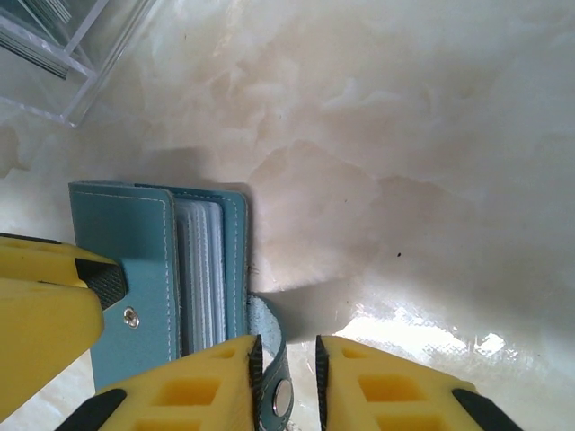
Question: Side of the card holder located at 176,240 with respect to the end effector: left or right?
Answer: left

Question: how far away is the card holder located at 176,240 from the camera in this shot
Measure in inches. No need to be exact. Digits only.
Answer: 5

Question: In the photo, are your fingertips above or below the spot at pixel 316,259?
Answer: below

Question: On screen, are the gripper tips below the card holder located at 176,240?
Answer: yes

